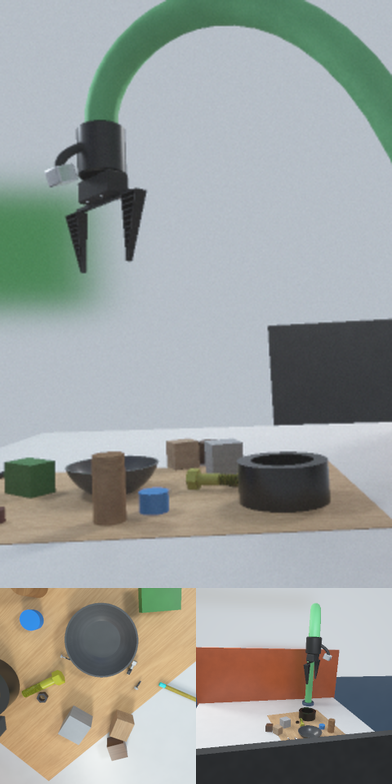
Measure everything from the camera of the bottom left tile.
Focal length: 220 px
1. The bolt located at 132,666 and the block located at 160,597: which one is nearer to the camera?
The block is the nearer one.
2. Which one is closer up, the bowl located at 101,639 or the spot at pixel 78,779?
The bowl located at 101,639, it seems.
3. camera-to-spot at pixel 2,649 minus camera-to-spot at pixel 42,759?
Just about -3.1 inches.
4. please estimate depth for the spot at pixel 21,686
17.9 inches or so.
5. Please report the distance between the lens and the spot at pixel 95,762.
The camera is 20.0 inches from the spot at pixel 95,762.
